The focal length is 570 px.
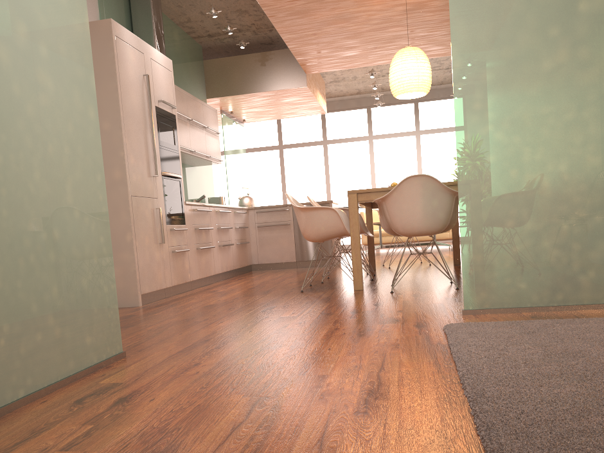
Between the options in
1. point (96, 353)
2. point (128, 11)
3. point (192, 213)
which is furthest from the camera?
point (128, 11)

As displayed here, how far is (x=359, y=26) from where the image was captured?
6.74 m

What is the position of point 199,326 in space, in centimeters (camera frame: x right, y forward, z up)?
(-61, 333, -59)

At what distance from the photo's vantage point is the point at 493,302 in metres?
3.03

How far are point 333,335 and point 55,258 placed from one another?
1300mm

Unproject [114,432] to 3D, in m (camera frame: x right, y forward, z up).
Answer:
(-0.52, 1.53, -0.57)

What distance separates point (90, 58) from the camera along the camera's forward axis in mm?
2552

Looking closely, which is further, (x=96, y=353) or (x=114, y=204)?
(x=114, y=204)

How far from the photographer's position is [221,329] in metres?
3.16

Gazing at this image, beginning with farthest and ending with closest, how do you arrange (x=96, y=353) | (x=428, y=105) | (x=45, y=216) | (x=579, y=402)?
(x=428, y=105), (x=96, y=353), (x=45, y=216), (x=579, y=402)

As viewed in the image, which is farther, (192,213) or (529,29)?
(192,213)

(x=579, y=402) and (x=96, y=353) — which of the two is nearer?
(x=579, y=402)

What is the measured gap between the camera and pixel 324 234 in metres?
4.80

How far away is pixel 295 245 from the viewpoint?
7905 mm

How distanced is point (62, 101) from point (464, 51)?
1990mm

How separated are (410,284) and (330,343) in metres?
2.37

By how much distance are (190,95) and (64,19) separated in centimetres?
479

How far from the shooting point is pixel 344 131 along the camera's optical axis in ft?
42.4

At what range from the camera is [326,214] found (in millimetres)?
4729

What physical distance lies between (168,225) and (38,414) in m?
3.62

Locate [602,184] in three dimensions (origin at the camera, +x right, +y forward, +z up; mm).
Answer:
(1528, 2933, 209)

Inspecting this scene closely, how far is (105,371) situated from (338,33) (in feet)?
18.4

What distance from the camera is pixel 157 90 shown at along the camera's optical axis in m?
5.35
